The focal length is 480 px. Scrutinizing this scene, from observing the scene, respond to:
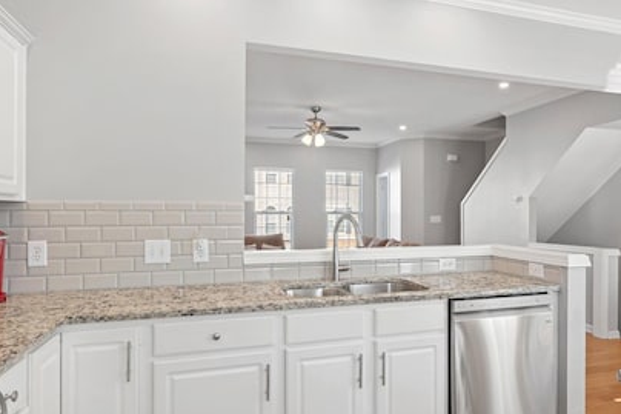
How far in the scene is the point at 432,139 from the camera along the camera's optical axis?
8558 millimetres

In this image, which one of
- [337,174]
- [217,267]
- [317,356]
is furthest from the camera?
[337,174]

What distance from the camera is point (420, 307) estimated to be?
239 centimetres

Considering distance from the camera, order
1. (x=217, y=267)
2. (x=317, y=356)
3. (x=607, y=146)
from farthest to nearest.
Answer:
(x=607, y=146) > (x=217, y=267) > (x=317, y=356)

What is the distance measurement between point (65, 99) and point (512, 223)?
4.99 metres

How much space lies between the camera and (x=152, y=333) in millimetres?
2072

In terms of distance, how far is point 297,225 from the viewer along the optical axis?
31.7 ft

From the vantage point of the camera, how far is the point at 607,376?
376cm

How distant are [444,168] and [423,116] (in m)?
2.18

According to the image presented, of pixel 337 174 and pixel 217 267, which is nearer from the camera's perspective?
pixel 217 267

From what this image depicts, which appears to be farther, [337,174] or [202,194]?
[337,174]

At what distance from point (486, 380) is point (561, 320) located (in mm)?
580

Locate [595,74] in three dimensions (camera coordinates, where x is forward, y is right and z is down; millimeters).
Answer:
(3201, 2013, -935)

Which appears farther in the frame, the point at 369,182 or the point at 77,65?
the point at 369,182

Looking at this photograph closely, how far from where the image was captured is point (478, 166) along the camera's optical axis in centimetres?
881

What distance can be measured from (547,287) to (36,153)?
2731 millimetres

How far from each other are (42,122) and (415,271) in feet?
7.24

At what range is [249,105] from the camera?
6.44 meters

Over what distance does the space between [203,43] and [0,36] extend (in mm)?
873

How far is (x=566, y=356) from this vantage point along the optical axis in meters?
2.59

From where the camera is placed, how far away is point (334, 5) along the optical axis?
2.78 metres

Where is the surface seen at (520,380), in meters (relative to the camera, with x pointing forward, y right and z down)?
(2.52, 1.15, 0.95)

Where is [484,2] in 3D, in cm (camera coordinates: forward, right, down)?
(298, 112, -131)
